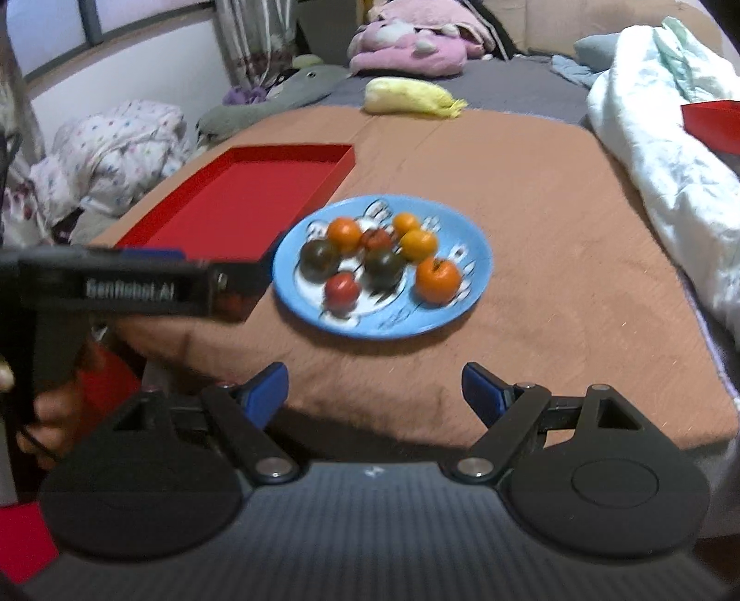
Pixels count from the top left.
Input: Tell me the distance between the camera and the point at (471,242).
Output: Roughly 13.0 inches from the viewpoint.
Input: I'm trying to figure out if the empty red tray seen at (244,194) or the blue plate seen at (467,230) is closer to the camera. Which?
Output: The blue plate is closer to the camera.
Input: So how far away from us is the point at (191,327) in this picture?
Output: 11.5 inches.
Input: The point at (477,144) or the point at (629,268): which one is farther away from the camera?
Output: Probably the point at (477,144).
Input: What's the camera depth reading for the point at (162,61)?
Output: About 42.2 inches from the camera.
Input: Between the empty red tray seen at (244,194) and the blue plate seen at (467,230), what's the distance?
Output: That's roughly 12.7 inches.
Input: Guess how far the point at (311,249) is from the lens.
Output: 12.4 inches.
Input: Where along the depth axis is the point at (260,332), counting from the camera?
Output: Approximately 11.2 inches.
